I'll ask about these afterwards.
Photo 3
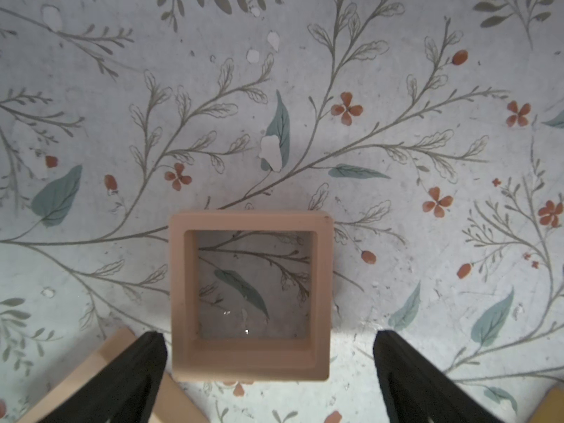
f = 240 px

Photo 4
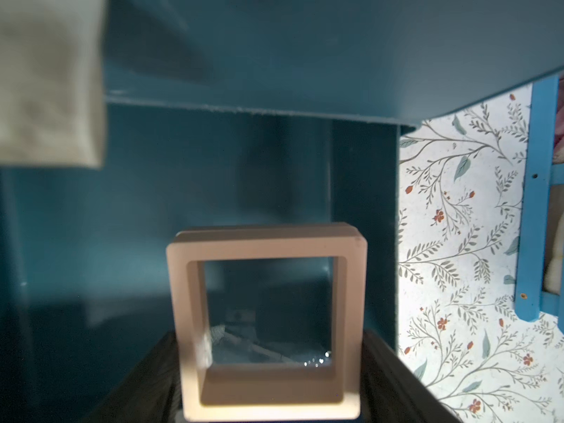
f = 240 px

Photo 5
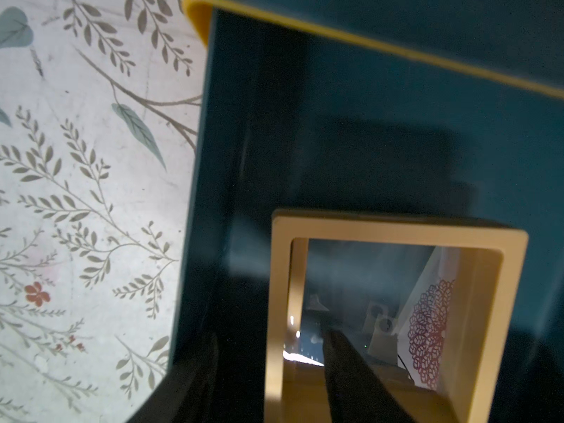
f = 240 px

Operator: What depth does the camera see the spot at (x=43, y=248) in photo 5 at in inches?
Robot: 5.2 inches
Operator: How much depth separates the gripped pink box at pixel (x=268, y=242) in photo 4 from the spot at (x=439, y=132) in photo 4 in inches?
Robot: 6.7 inches
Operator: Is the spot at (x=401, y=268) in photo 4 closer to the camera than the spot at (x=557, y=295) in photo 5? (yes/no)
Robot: no
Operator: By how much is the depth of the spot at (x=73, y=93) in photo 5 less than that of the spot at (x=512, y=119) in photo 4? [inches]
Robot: 6.0 inches
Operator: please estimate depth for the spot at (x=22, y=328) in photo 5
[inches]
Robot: 5.5 inches
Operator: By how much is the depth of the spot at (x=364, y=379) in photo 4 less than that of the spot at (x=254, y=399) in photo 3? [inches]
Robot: 1.2 inches
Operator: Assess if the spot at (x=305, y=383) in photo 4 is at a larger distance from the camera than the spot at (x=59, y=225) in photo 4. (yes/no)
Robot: no
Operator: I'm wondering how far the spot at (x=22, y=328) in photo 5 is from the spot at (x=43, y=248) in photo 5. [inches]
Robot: 2.0 inches
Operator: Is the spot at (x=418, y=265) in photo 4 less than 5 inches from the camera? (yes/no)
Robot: no
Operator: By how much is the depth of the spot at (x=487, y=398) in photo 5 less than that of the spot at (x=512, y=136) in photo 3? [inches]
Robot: 1.0 inches
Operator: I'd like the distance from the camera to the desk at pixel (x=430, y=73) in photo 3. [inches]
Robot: 4.4 inches
